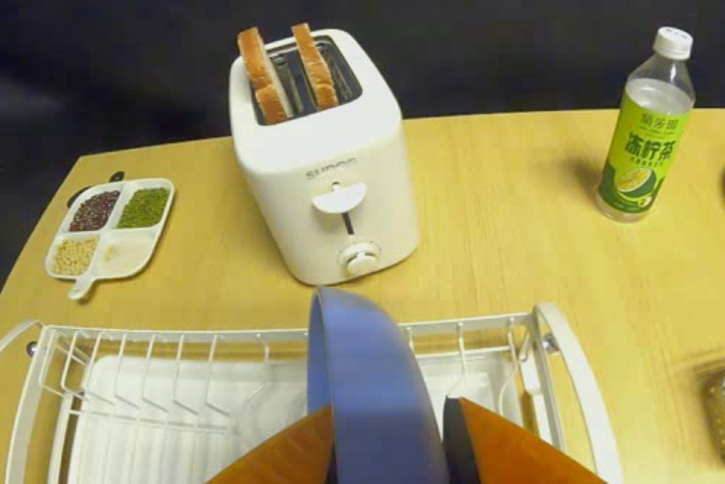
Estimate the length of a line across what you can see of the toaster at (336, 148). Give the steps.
Actual size ≈ 11.3 cm
Edge pixels: (239, 166), (404, 137)
Apparent size = sqrt((404 - 239)^2 + (166 - 137)^2) = 168 px
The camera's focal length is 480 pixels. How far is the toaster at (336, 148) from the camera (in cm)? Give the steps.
Depth = focal length * actual size / apparent size = 480 * 11.3 / 168 = 32.3 cm
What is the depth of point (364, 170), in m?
0.32
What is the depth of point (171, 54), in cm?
51.9
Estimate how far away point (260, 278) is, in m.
0.42
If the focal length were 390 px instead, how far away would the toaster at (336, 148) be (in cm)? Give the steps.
Depth = focal length * actual size / apparent size = 390 * 11.3 / 168 = 26.2 cm
